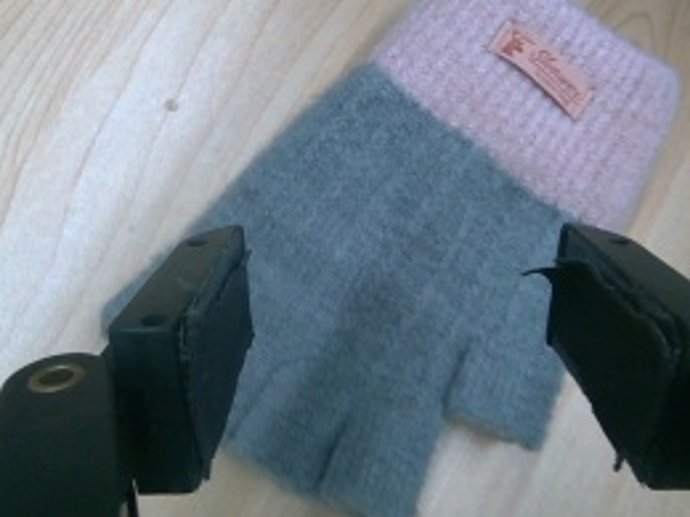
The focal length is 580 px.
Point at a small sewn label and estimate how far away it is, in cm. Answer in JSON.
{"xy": [518, 46], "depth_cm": 20.2}
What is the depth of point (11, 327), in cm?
15.6
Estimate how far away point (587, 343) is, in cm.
9.4
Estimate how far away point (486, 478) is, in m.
0.165
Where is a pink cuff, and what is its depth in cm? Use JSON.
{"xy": [579, 160], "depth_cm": 19.4}
